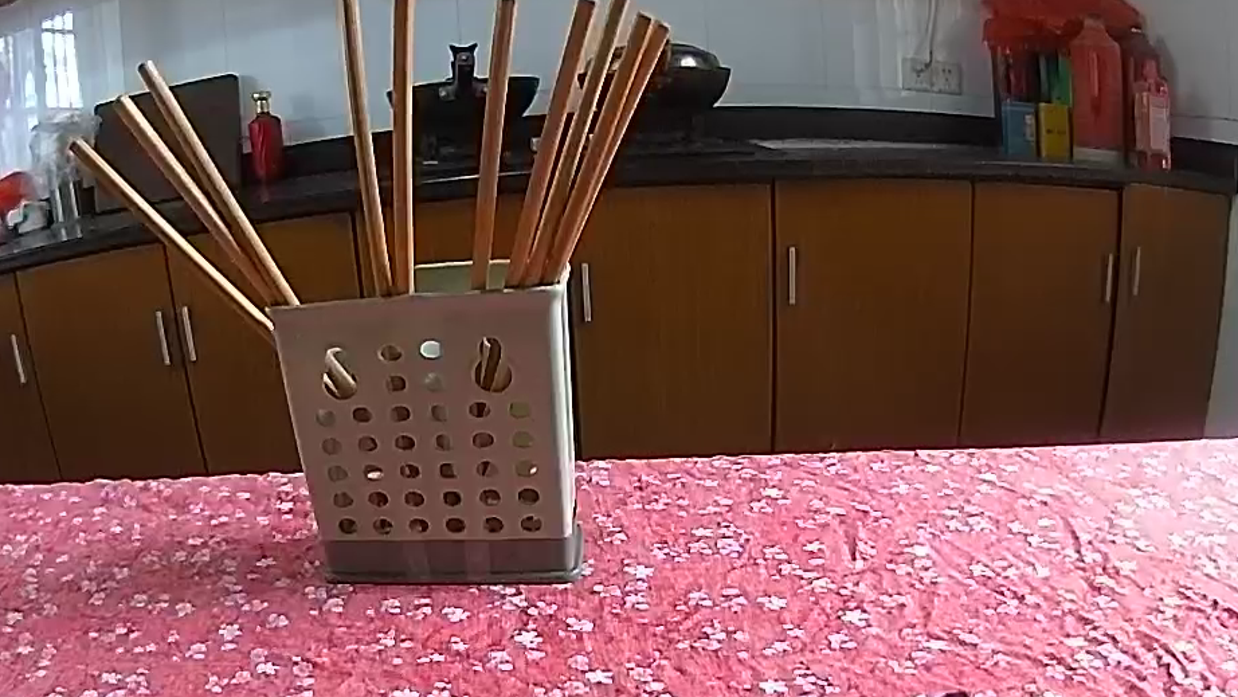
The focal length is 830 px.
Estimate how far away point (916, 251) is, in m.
1.441
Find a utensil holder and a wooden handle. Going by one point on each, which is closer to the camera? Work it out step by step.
Utensil holder: at (441, 468), depth ≈ 37.6 cm
Wooden handle: at (247, 243), depth ≈ 32.7 cm
Compare the depths: 32.7 < 37.6
Answer: wooden handle
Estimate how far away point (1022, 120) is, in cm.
167.7
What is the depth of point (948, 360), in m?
1.531
